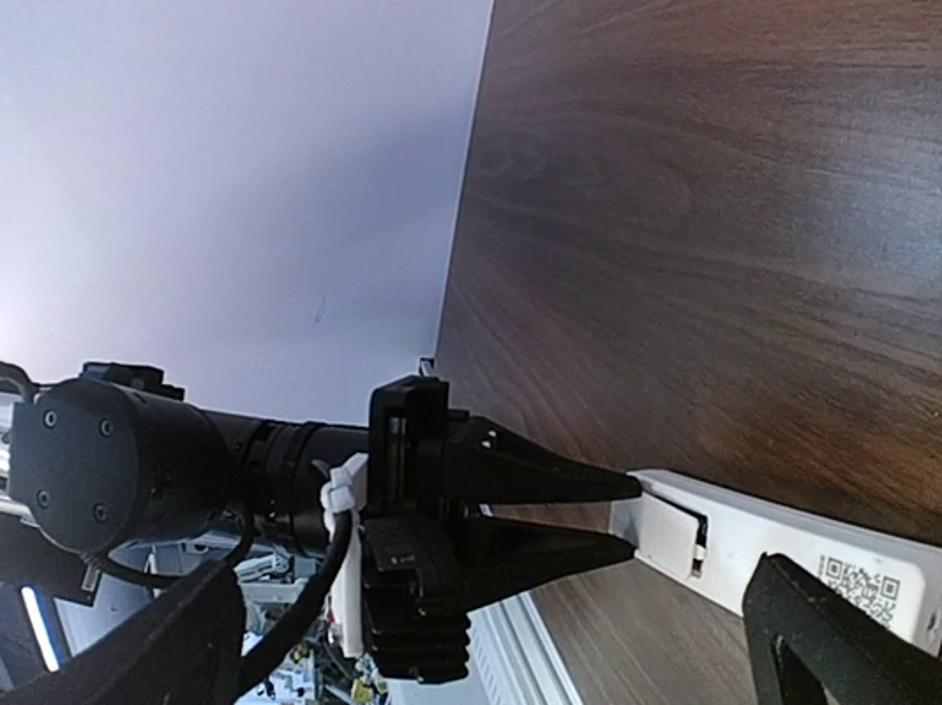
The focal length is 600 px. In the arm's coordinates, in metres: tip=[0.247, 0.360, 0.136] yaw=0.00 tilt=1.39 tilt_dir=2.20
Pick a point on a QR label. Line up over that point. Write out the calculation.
QR label: at (868, 591)
Spot straight below the gripper: (881, 550)
Error right in the picture ≈ -0.005 m
Error up in the picture ≈ -0.010 m
Picture right, in the arm's axes = (cos(yaw), sin(yaw)) = (cos(0.00), sin(0.00)) = (1.000, 0.000)
Picture up, in the arm's axes = (-sin(yaw), cos(yaw)) = (0.000, 1.000)
Move = error right × picture right + error up × picture up = -0.005 × (1.000, 0.000) + (-0.010) × (0.000, 1.000) = (-0.005, -0.010) m
Goal = tip + move = (0.247, 0.360) + (-0.005, -0.010) = (0.242, 0.350) m
Distance to move = √((-0.005)² + (-0.010)²) = 0.011 m
Lined up to begin with (within 0.02 m)? 0.011 < 0.02, so yes
